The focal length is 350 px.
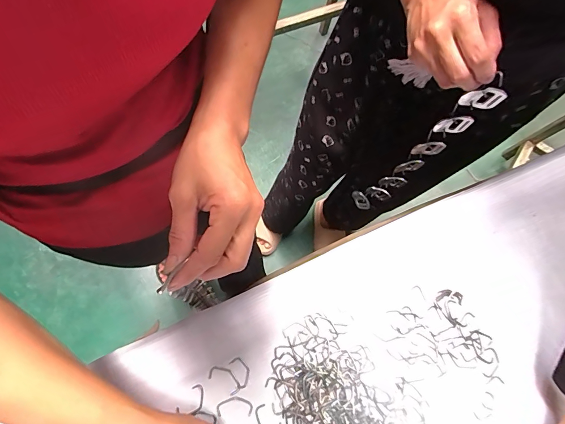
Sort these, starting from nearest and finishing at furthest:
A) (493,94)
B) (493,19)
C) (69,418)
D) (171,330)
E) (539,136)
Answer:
(69,418)
(493,19)
(493,94)
(171,330)
(539,136)

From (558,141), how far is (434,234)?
1.35 meters

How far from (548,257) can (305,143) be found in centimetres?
41.6

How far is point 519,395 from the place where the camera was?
42.6 cm

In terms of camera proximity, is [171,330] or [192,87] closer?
[192,87]

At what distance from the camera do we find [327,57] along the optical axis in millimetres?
564

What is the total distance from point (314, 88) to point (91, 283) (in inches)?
36.47

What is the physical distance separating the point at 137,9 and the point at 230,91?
0.11 metres

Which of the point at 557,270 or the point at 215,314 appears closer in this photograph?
the point at 215,314

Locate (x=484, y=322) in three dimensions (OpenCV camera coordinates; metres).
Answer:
(0.243, 0.133, 0.442)

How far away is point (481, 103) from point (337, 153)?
12.13 inches

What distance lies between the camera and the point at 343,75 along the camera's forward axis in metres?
0.56

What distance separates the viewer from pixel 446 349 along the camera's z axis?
43.1 cm

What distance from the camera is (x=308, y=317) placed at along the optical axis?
16.52 inches

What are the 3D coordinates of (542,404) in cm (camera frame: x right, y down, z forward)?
(29.9, 22.3, 42.8)

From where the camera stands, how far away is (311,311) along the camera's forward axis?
0.42 metres

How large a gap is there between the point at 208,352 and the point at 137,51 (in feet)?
1.06

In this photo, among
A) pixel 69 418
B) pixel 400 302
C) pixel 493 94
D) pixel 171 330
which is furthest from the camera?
pixel 400 302

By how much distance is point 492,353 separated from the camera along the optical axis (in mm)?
434

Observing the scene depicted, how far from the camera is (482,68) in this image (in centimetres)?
32.0

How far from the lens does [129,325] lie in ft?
3.49

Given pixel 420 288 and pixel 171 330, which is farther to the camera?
pixel 420 288

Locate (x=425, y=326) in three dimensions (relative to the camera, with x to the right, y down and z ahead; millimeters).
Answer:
(170, 137, 434)
